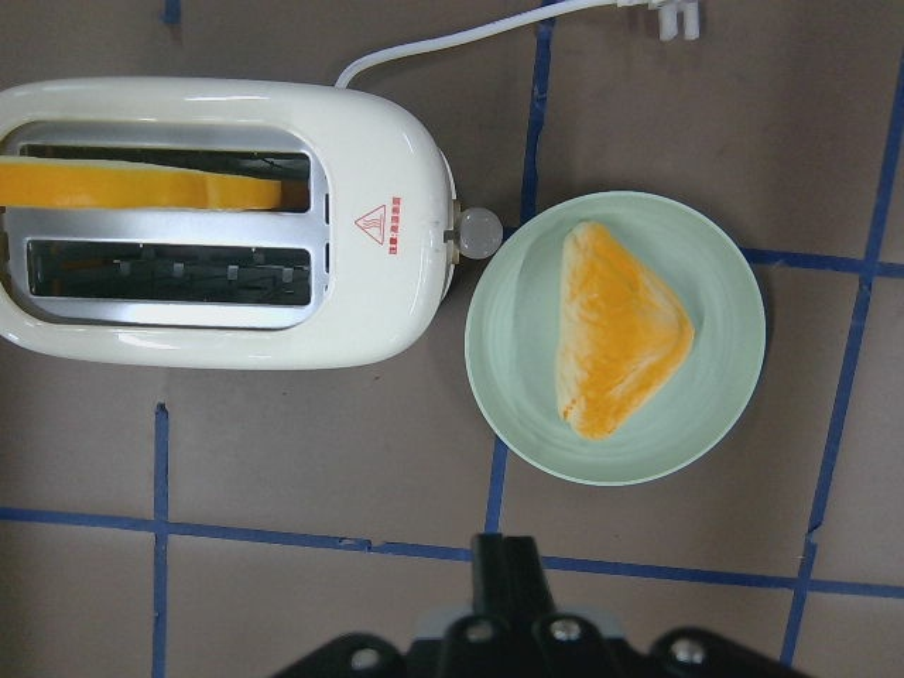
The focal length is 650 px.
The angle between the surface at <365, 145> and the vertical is 85°.
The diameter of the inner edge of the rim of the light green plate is 19.0 centimeters.
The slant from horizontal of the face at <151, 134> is 20°.
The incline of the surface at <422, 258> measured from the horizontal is 23°.
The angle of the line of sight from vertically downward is 11°.
